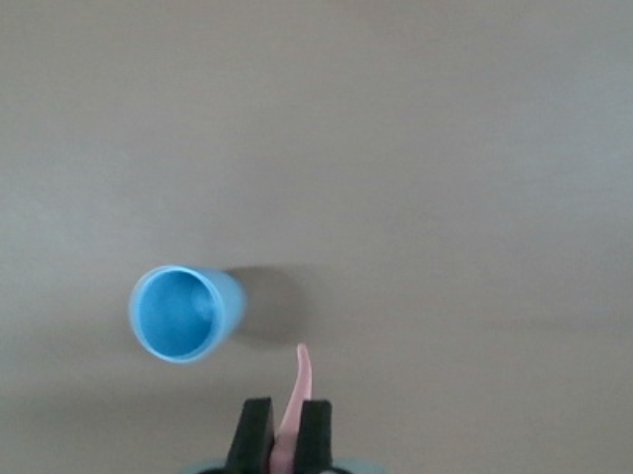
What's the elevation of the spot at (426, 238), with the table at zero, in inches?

approx. 0.0 in

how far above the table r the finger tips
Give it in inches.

approx. 16.1 in

